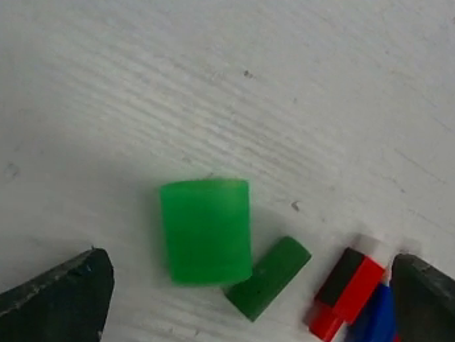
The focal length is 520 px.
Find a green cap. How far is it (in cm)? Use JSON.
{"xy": [205, 211], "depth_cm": 15.4}
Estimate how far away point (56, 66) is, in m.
0.142
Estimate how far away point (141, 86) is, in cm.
15.2
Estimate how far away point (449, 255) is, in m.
0.213
